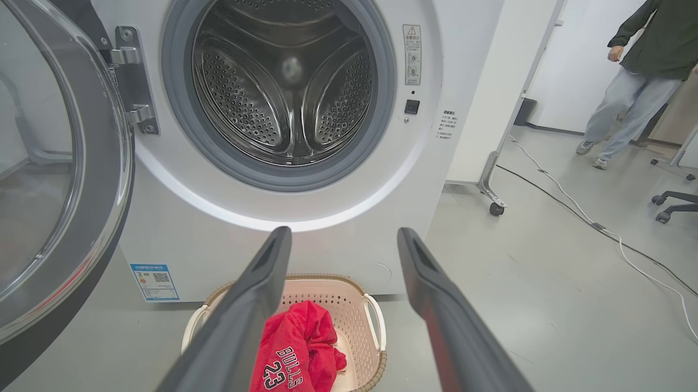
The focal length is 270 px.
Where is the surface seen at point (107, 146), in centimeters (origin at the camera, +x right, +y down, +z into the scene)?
(-24.1, -6.3, 25.4)

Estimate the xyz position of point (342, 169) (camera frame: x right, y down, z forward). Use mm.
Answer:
(-14, -73, 478)

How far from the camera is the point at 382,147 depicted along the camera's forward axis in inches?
18.31

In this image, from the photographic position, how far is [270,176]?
466 mm

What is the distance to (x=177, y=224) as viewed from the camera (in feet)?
1.509

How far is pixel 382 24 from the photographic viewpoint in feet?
1.187

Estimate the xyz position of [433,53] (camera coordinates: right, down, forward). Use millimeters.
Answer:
(124, -232, 389)

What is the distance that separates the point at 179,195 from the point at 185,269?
161mm

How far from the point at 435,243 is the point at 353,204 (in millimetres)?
561

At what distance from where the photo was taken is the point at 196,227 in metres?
0.470

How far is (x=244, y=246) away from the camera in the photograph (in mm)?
515

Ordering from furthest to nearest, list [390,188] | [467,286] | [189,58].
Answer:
[467,286] → [390,188] → [189,58]

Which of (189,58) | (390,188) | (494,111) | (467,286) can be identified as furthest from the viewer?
(494,111)

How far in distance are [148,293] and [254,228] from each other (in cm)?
26.9

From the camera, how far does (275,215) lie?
1.635 ft

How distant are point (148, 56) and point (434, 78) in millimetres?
407

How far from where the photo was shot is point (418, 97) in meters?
0.424

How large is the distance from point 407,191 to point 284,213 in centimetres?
23.5

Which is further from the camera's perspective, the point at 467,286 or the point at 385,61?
the point at 467,286

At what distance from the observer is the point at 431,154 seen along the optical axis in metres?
0.467

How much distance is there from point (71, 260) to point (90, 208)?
0.054m

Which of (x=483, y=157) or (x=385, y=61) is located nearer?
(x=385, y=61)
